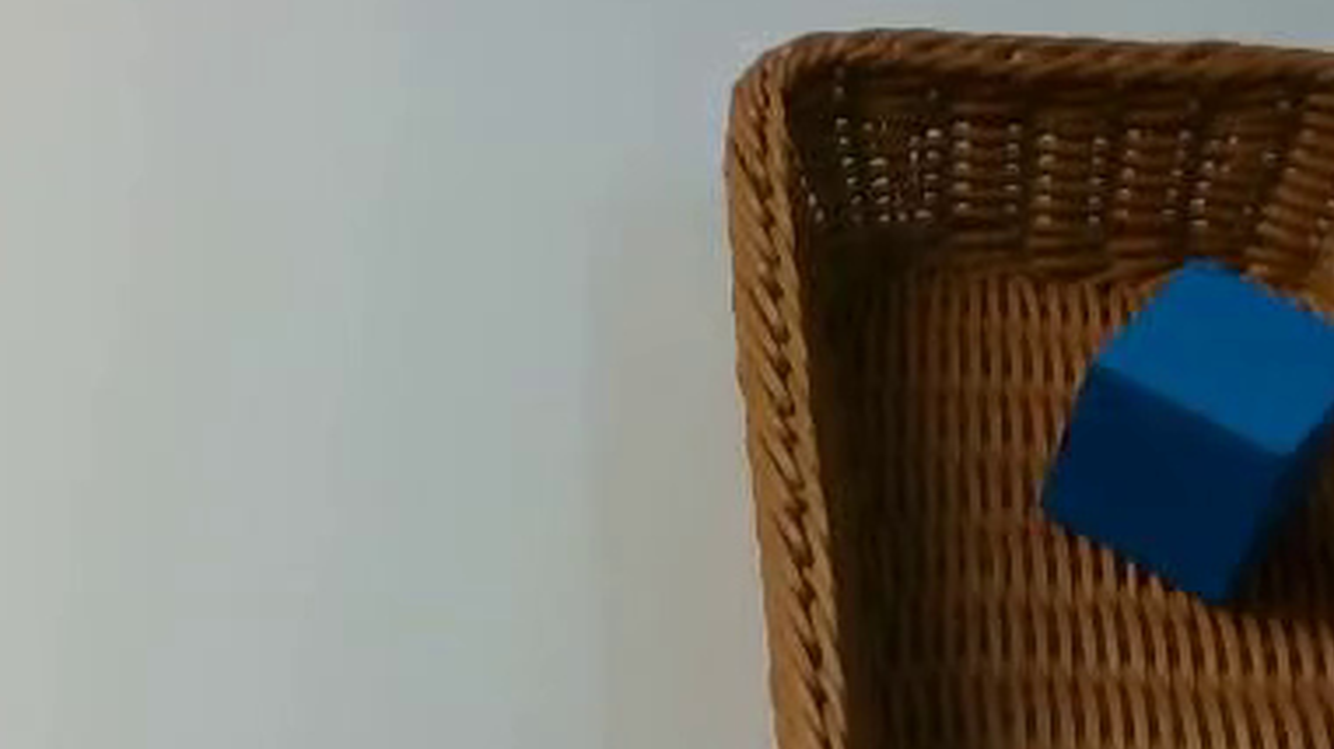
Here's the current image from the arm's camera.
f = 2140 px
Question: How wide is the blue cube, so I know how far to open the claw? Tell me briefly.
Answer: Around 5.3 cm across.

